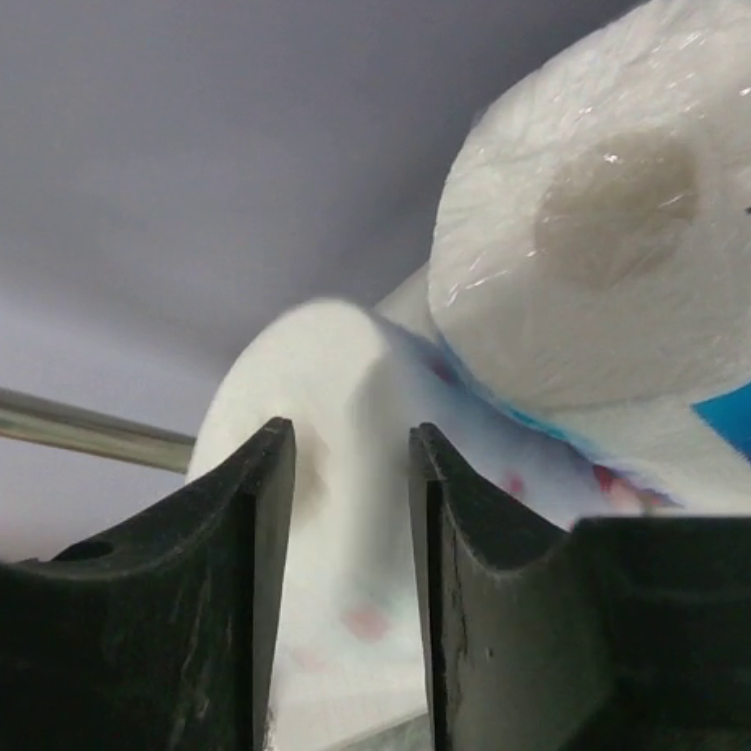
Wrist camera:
With a barrier placed midway between the blue-and-white roll near <626, 232> and the dotted roll near <318, 378>, which side of it in the image, right or left, would the arm reach to grab the blue-and-white roll near <626, 232>?
a) left b) right
Answer: b
Which way should the camera turn, left or right, for the blue-and-white roll near <626, 232> to leave the frame before whatever is at the centre of the current view does?
a) right b) left
Answer: b
If this image were a map with north pointing up, which of the dotted roll near <318, 378> or the blue-and-white roll near <626, 232> would lie further north?
a) the blue-and-white roll b) the dotted roll
Answer: a
